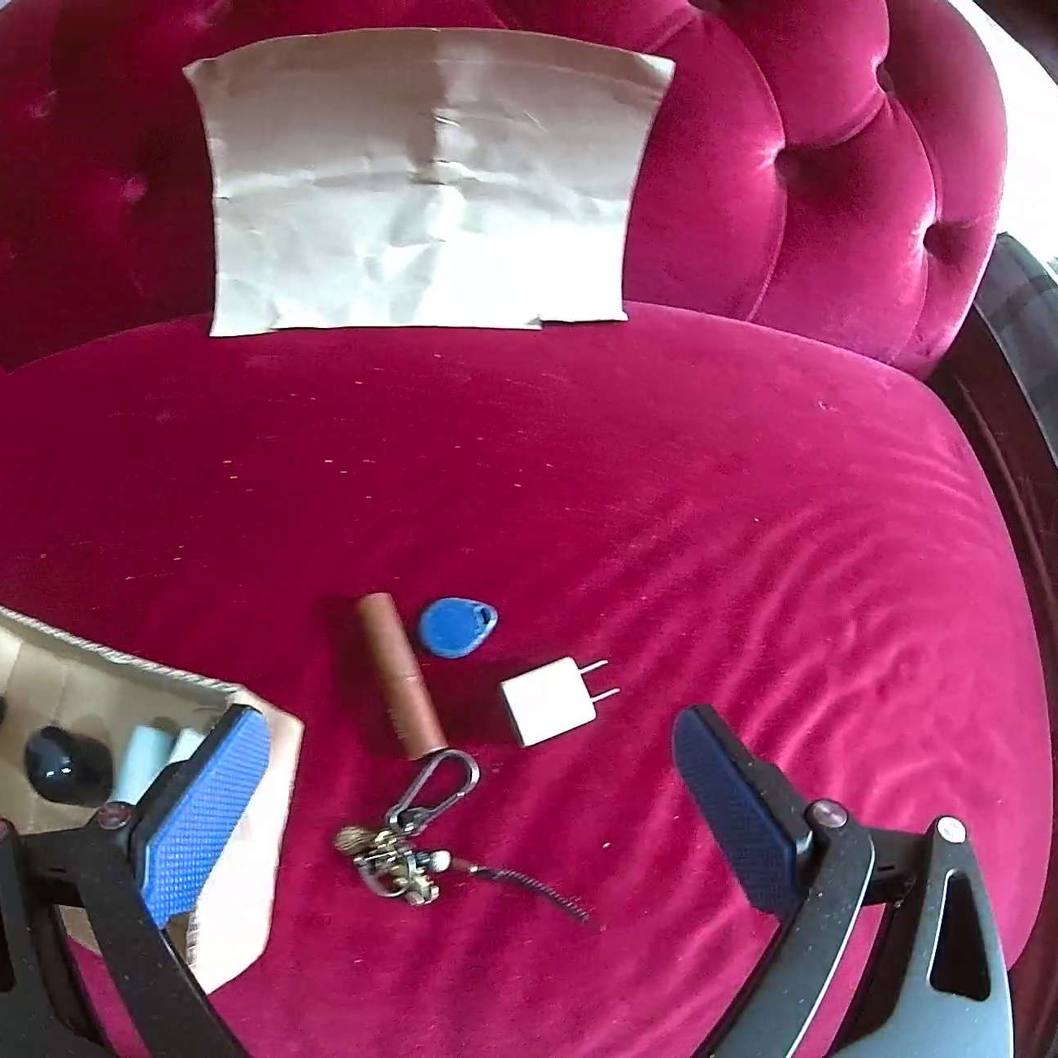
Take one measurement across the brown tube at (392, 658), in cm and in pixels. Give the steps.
Physical size ~ 7.3 cm
Edge pixels: (369, 595), (427, 753)
Size in the image = sqrt((427 - 369)**2 + (753 - 595)**2) = 168 px
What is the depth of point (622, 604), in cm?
22.9
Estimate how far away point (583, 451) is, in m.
0.266
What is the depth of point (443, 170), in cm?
26.6
